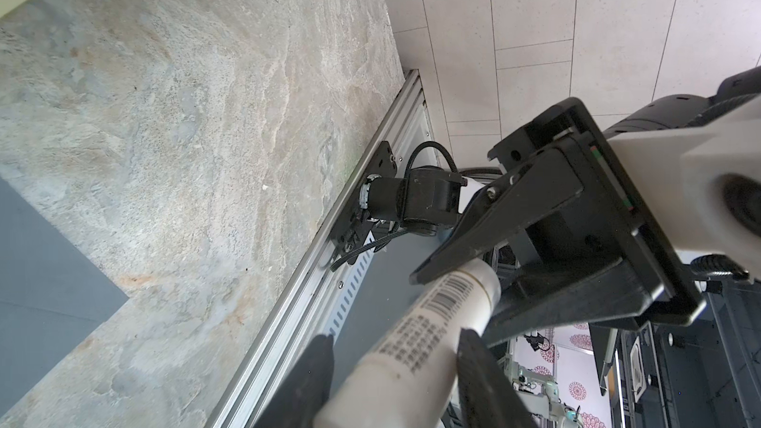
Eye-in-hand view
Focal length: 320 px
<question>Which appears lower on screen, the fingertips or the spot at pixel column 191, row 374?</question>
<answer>the spot at pixel column 191, row 374</answer>
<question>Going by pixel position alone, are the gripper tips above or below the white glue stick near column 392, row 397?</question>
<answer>above</answer>
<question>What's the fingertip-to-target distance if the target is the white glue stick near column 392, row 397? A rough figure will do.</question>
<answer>2 cm</answer>
